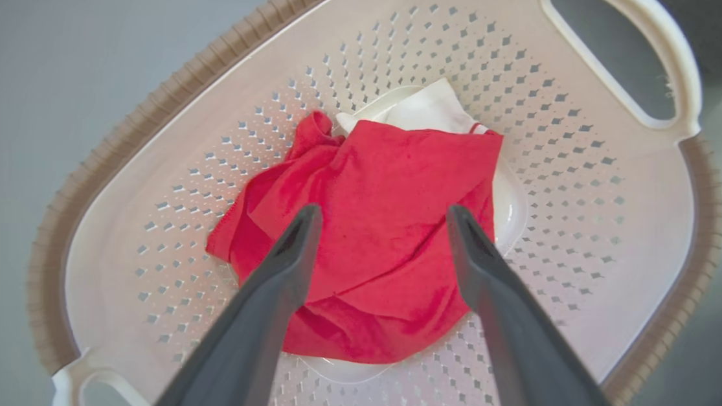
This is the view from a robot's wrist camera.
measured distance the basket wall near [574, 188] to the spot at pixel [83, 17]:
40 cm
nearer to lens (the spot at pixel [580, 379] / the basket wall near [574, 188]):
the spot at pixel [580, 379]
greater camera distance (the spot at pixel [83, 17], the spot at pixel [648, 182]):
the spot at pixel [83, 17]
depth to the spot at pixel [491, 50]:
19 cm
